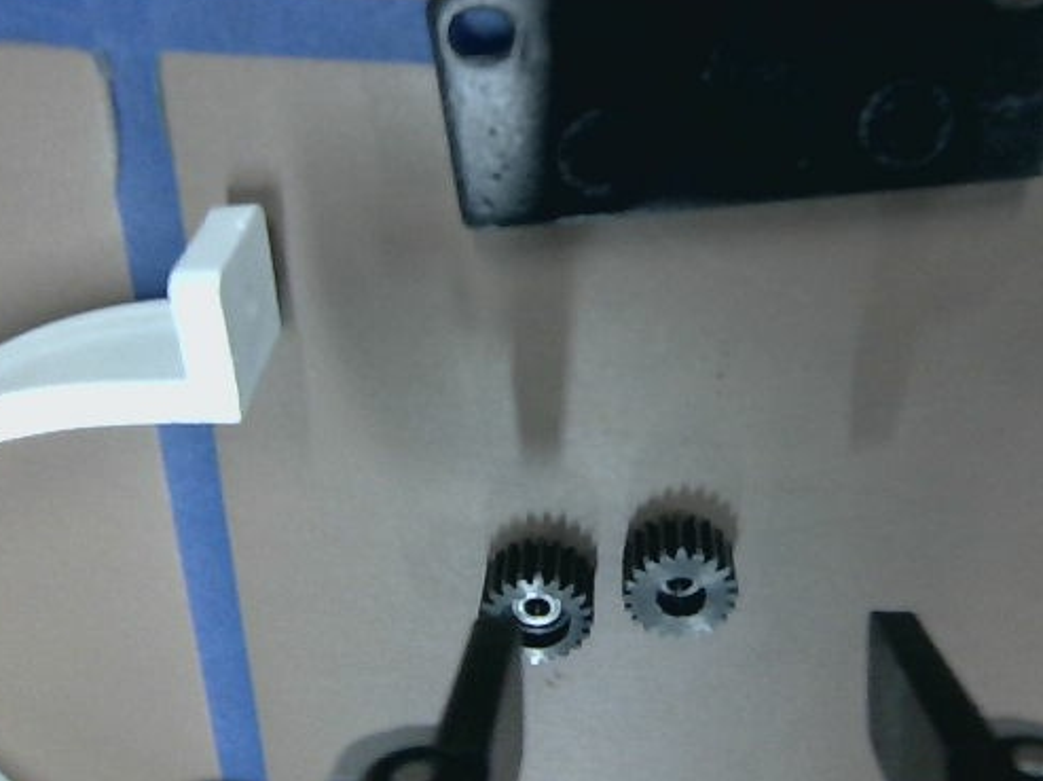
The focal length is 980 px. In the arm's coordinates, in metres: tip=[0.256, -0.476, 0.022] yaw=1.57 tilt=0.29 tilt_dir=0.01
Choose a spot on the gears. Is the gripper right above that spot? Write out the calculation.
Gears: pixel (680, 572)
Going straight down, the gripper lands at: (683, 574)
Offset right in the picture: about -0.001 m
Offset up in the picture: about 0.001 m
Picture right, in the arm's axes = (cos(yaw), sin(yaw)) = (cos(1.57), sin(1.57)) = (0.001, 1.000)
Picture up, in the arm's axes = (-sin(yaw), cos(yaw)) = (-1.000, 0.001)
Move = offset right * picture right + offset up * picture up = -0.001 * (0.001, 1.000) + 0.001 * (-1.000, 0.001) = (-0.001, -0.001) m
New position = tip + move = (0.256, -0.476) + (-0.001, -0.001) = (0.255, -0.477) m
Distance to move = sqrt((-0.001)^2 + (-0.001)^2) = 0.001 m
Lined up (within 0.02 m)? 0.001 < 0.02, so yes
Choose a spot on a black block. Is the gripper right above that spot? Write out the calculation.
Black block: pixel (758, 66)
Going straight down, the gripper lands at: (683, 574)
Offset right in the picture: about 0.010 m
Offset up in the picture: about 0.093 m
Picture right, in the arm's axes = (cos(yaw), sin(yaw)) = (cos(1.57), sin(1.57)) = (0.001, 1.000)
Picture up, in the arm's axes = (-sin(yaw), cos(yaw)) = (-1.000, 0.001)
Move = offset right * picture right + offset up * picture up = 0.010 * (0.001, 1.000) + 0.093 * (-1.000, 0.001) = (-0.093, 0.010) m
New position = tip + move = (0.256, -0.476) + (-0.093, 0.010) = (0.163, -0.466) m
Distance to move = sqrt((-0.093)^2 + 0.010^2) = 0.094 m
Lined up (within 0.02 m)? 0.094 >= 0.02, so no
